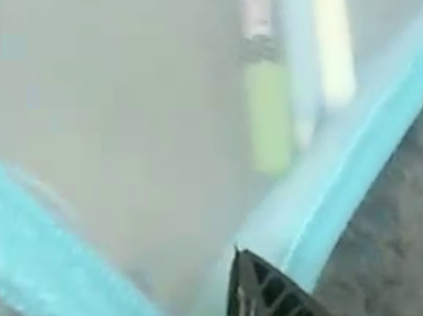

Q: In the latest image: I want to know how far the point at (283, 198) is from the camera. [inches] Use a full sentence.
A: The distance from the camera to the point at (283, 198) is 7.1 inches.
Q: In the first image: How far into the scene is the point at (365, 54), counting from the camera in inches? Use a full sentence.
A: From the look of it, the point at (365, 54) is 7.7 inches from the camera.
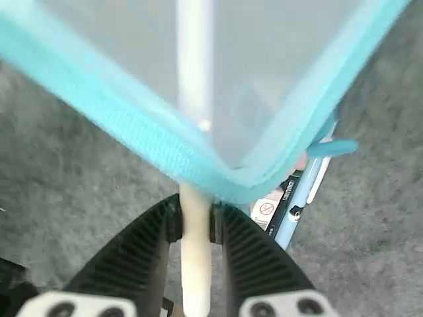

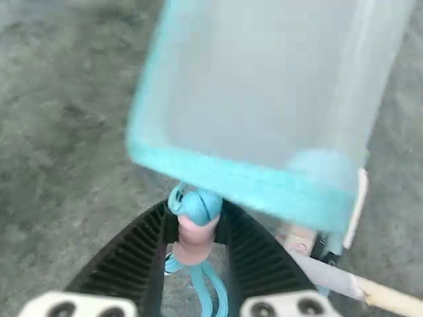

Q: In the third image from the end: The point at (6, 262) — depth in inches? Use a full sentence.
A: In camera coordinates, the point at (6, 262) has a depth of 4.0 inches.
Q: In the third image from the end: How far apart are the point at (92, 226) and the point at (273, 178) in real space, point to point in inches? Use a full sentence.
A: Between the point at (92, 226) and the point at (273, 178), the distance is 1.9 inches.
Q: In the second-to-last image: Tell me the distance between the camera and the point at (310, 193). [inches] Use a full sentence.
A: The range from the camera to the point at (310, 193) is 8.1 inches.
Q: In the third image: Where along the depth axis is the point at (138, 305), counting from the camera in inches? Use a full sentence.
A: Looking through the camera, the point at (138, 305) is about 3.1 inches away.
